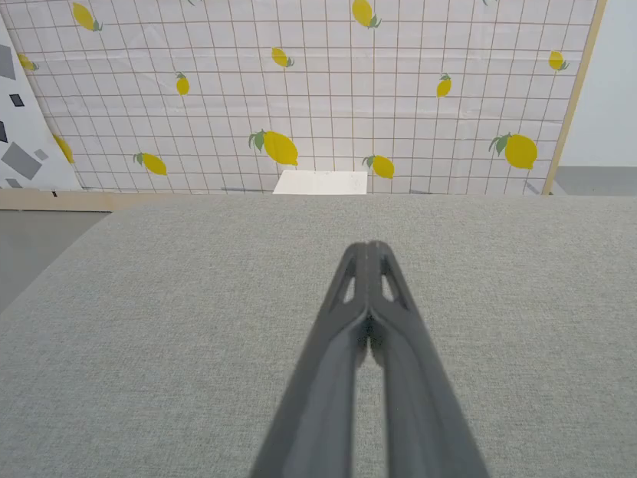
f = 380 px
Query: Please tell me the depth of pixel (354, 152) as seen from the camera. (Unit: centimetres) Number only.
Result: 91.8
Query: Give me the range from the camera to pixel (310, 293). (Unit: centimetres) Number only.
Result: 30.3
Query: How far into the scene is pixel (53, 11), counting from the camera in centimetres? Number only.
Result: 81.1
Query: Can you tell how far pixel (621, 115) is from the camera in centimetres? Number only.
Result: 93.1
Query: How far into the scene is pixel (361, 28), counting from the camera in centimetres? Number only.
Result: 74.8
